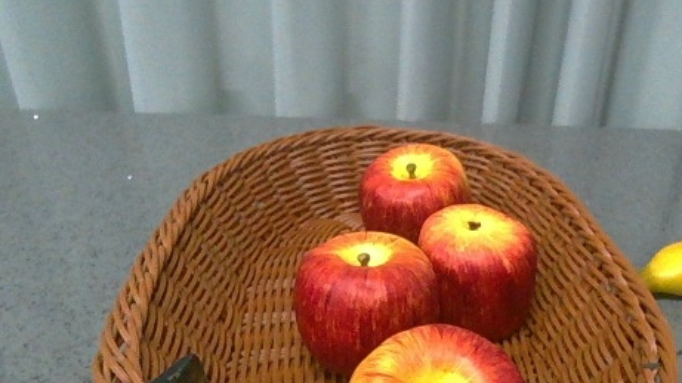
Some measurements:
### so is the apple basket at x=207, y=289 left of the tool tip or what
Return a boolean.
True

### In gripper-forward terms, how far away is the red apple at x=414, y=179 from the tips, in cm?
24.6

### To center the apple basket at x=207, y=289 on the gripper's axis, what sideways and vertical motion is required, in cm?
left 10.8 and down 11.5

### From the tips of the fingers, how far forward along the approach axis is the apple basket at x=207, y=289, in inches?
7.4

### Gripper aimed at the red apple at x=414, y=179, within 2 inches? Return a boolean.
False

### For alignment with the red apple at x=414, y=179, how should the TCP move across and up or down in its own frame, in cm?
right 0.7 and down 7.6

